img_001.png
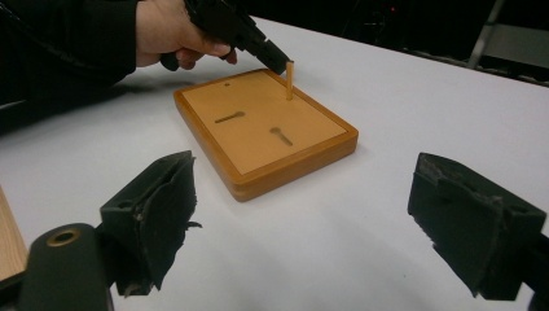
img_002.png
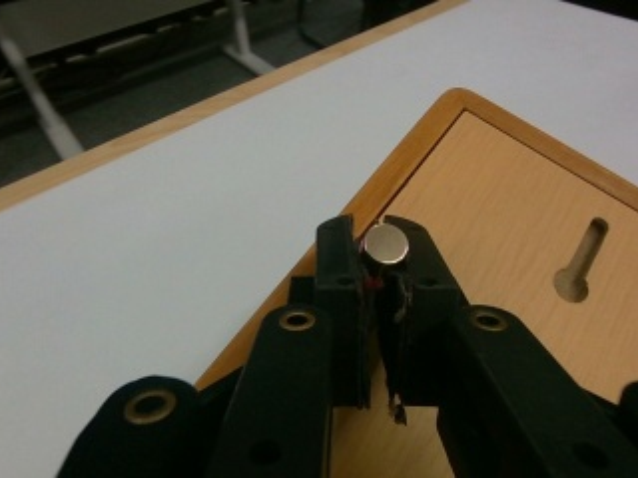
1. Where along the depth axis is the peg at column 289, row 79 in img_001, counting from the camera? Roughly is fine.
0.29 m or so.
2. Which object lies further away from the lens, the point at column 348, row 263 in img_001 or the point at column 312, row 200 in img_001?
The point at column 312, row 200 in img_001, I'd say.
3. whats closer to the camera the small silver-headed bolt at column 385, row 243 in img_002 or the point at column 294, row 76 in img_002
Pretty sure it's the small silver-headed bolt at column 385, row 243 in img_002.
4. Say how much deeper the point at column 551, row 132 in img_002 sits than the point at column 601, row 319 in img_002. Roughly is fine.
My estimate is 0.21 m.
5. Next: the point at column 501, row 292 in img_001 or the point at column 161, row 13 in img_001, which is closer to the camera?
The point at column 501, row 292 in img_001, it seems.
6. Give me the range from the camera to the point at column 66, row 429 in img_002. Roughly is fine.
Approximately 0.19 m.
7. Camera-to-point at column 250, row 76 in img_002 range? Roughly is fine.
Somewhere near 1.78 m.
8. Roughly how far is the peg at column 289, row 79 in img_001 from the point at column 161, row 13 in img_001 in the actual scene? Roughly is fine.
Estimated: 0.15 m.
